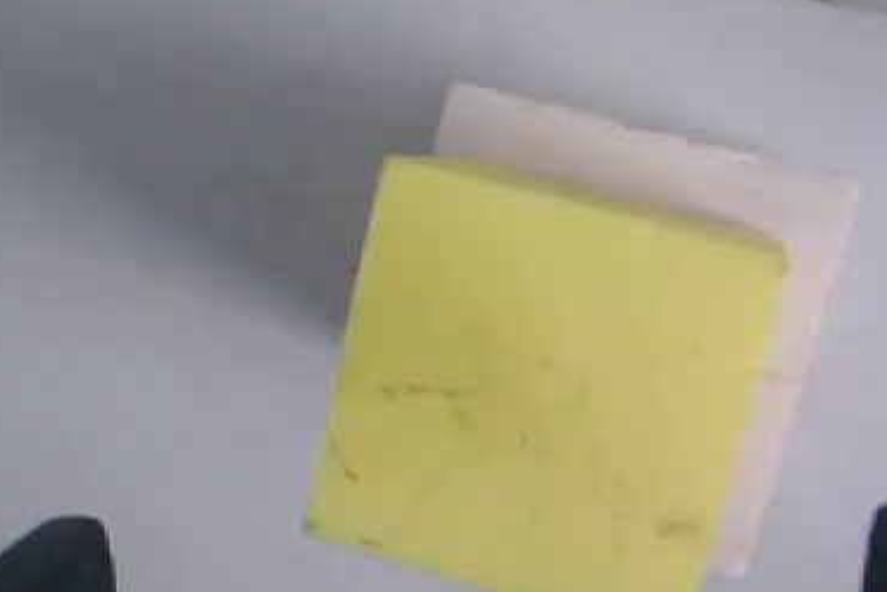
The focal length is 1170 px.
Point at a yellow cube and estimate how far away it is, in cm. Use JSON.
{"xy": [555, 357], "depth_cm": 16.9}
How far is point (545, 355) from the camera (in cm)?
16.9
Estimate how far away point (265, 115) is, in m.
0.327
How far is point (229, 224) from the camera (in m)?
0.332
